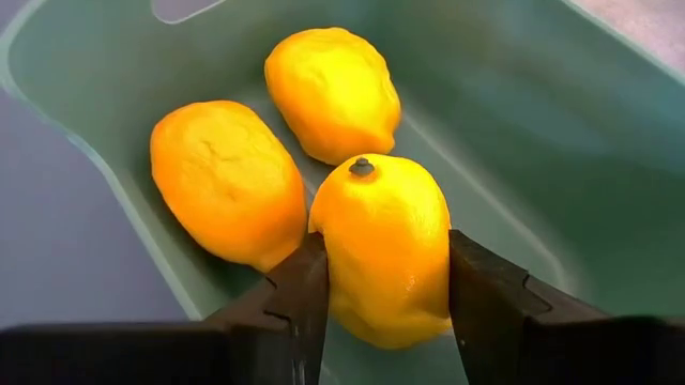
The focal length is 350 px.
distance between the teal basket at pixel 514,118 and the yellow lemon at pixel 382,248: 91 mm.
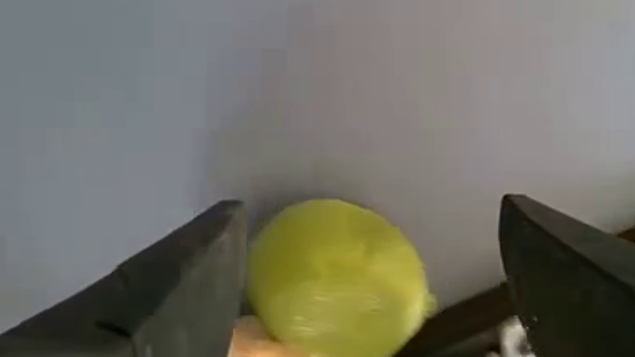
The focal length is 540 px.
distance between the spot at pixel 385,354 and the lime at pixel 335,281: 31 mm.
